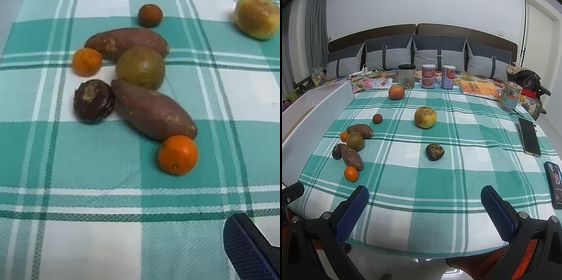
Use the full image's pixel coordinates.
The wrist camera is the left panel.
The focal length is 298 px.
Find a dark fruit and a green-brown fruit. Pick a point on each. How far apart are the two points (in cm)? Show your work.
Dark fruit: pixel (93, 101), depth ≈ 27.0 cm
Green-brown fruit: pixel (140, 68), depth ≈ 26.8 cm
Difference in the image plane ≈ 5.3 cm
Depth difference = 27.0 − 26.8 = 0.2 cm
Total distance = √(difference in the image plane² + depth difference²) = √(5.3² + 0.2²) = 5.3 cm
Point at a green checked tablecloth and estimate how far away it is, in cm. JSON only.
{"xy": [104, 187], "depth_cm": 24.4}
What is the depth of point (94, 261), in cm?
20.9
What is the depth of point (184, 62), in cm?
32.3
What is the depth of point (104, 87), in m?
0.273
